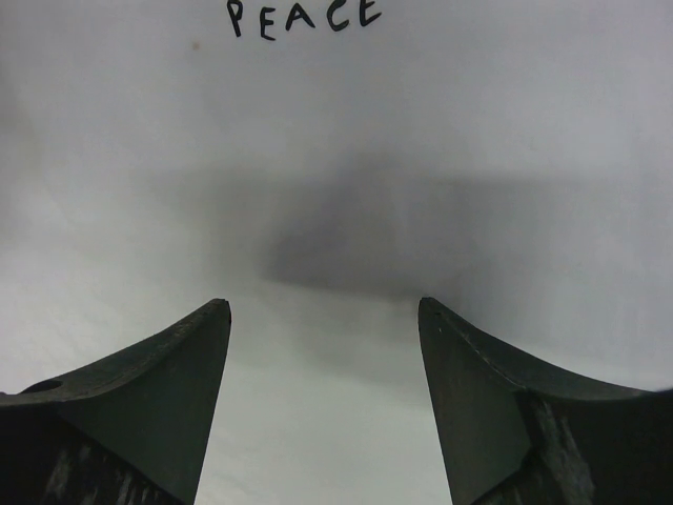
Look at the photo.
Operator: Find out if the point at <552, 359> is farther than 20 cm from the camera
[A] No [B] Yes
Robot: [A] No
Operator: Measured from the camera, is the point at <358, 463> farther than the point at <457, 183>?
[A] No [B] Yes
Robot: [B] Yes
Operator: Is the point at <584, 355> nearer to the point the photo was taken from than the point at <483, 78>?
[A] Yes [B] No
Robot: [B] No
